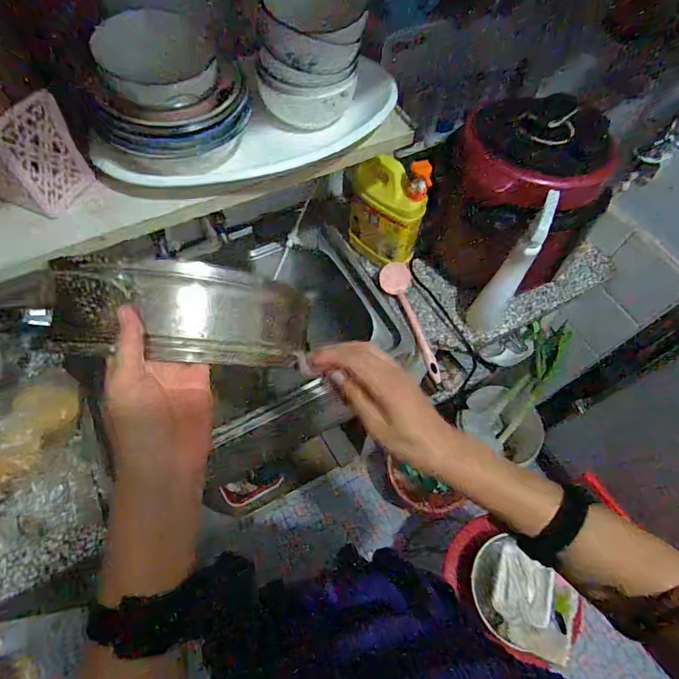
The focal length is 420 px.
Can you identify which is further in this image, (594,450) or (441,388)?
(594,450)

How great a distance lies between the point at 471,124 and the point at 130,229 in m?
0.607

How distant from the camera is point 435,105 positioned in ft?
2.537

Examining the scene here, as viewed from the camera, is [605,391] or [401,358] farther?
[605,391]

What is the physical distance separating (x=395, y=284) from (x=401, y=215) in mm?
142

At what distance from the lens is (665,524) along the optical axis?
991 mm

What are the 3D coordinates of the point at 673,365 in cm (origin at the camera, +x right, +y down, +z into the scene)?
(70.7, 5.5, 88.6)

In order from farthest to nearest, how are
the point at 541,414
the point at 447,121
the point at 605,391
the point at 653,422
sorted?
the point at 541,414, the point at 605,391, the point at 653,422, the point at 447,121

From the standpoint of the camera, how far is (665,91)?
26.17 inches

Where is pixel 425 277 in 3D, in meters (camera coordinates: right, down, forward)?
(0.180, -0.131, 0.878)

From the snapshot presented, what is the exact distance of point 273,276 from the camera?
2.917 ft

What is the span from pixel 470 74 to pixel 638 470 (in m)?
0.974

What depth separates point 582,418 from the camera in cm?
114.9

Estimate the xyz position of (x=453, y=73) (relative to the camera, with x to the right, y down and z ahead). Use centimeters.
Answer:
(20.2, -46.9, 73.8)

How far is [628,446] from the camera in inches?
41.09

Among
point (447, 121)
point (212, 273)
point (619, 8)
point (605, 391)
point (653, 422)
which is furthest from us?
point (605, 391)

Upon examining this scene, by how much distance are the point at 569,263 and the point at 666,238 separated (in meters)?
0.168

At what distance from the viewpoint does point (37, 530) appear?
597mm

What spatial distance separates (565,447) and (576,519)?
961 mm

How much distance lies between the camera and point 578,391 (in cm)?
113.4

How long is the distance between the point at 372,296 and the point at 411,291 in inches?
3.08

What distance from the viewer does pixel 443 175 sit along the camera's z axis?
32.06 inches

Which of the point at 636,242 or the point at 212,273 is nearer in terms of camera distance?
the point at 212,273
